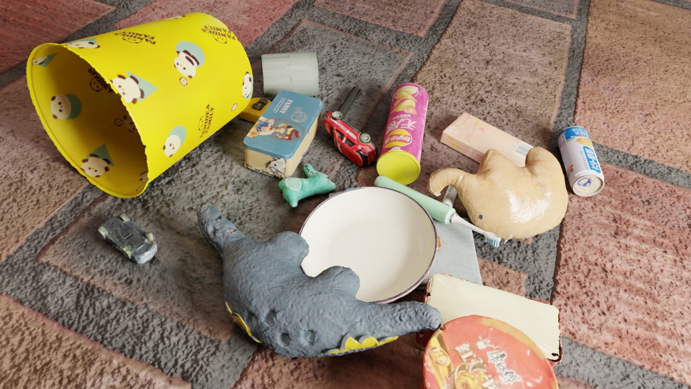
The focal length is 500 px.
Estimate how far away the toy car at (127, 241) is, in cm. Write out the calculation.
Edge pixels: (105, 221), (154, 255)
True span parallel to the image plane ≈ 8.1 cm
Apparent span = √((154 − 105)² + (255 − 221)²) = 60 px
Distance from the camera = focal length × true span ÷ apparent span = 500 × 8.1 ÷ 60 = 67.5 cm
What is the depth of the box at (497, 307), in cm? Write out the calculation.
Edge pixels: (425, 288), (560, 341)
True span parallel to the image plane ≈ 18.1 cm
Apparent span = √((560 − 425)² + (341 − 288)²) = 145 px
Distance from the camera = focal length × true span ÷ apparent span = 500 × 18.1 ÷ 145 = 62.4 cm
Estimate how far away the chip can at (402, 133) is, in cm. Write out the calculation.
Edge pixels: (417, 83), (394, 180)
True span parallel to the image plane ≈ 17.5 cm
Apparent span = √((417 − 394)² + (180 − 83)²) = 100 px
Distance from the camera = focal length × true span ÷ apparent span = 500 × 17.5 ÷ 100 = 87.5 cm
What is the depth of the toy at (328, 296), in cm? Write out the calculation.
Edge pixels: (201, 205), (432, 329)
True span parallel to the image plane ≈ 31.7 cm
Apparent span = √((432 − 201)² + (329 − 205)²) = 262 px
Distance from the camera = focal length × true span ÷ apparent span = 500 × 31.7 ÷ 262 = 60.5 cm
